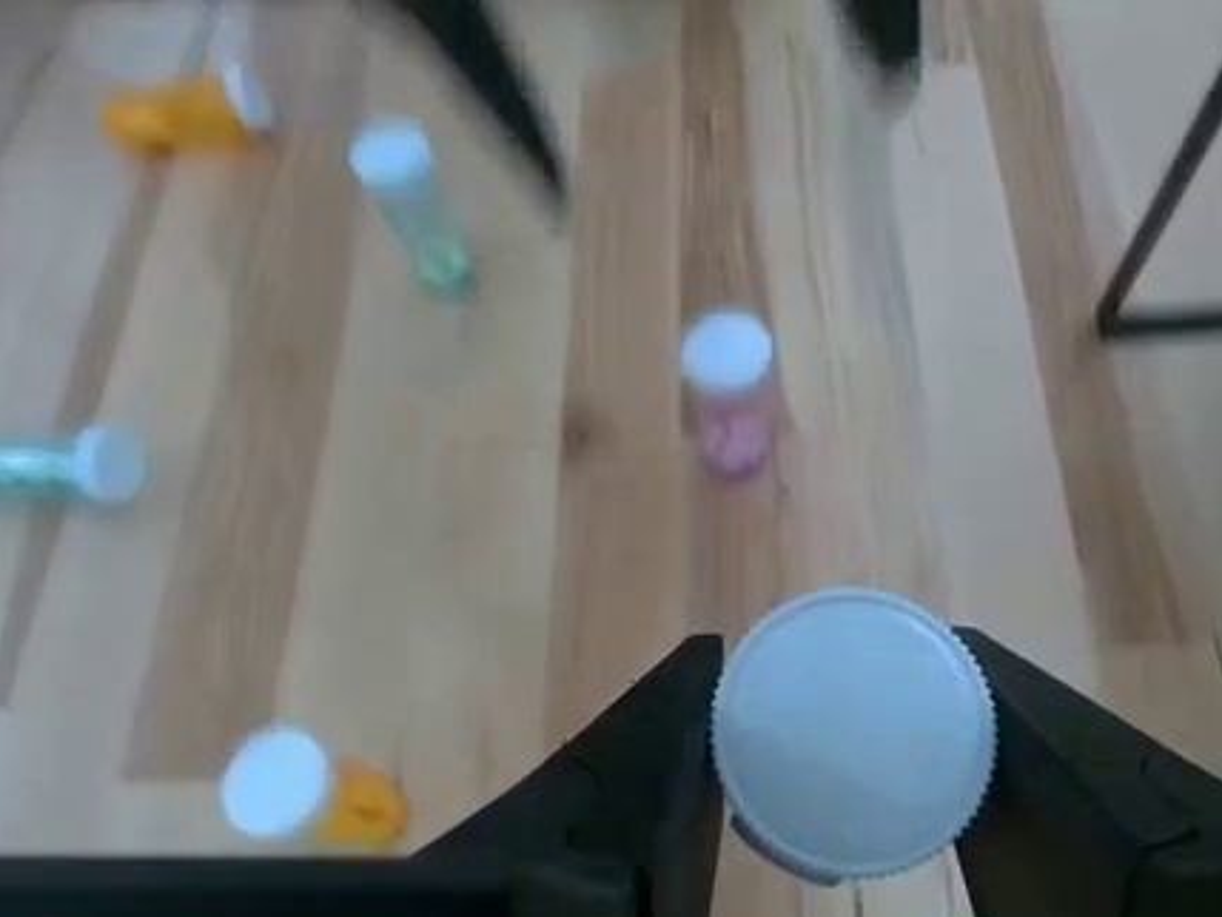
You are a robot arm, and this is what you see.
### Using top-left origin pixel coordinates, which of the pink medicine bottle at (730, 351) or the small orange bottle at (203, 112) has the maximum vertical coordinate?
the pink medicine bottle

### If the picture were flipped upside down, would the pink medicine bottle at (730, 351) be below the small orange bottle at (203, 112)?
no

### To stack the small orange bottle at (203, 112) on top of the white cap at (855, 736), which way across the picture must the small orange bottle at (203, 112) be moved, right or left?
right

### If a grayscale depth render shows close things white and distant things black, which would be blacker, the small orange bottle at (203, 112) or the white cap at (855, 736)?
the small orange bottle

### If this photo were printed on clear film and viewed from the front, would the white cap at (855, 736) be on the left or right of the small orange bottle at (203, 112)?
right

